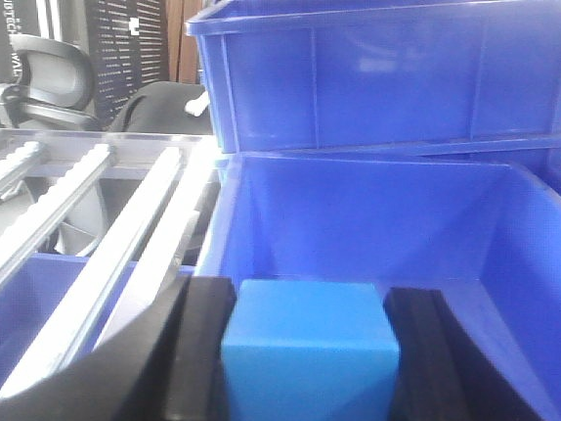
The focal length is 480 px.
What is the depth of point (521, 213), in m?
0.540
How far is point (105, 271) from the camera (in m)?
0.655
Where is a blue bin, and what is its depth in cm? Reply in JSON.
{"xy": [319, 73], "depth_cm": 54.9}
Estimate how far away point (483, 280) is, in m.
0.626
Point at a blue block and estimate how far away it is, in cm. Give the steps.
Location: (310, 348)
Endpoints: (226, 374), (396, 374)
Apparent size = 396 - 226 = 170 px
Real size ≈ 3.3 cm
Distance = focal length · real size / apparent size = 480 · 3.3 / 170 = 9.3 cm
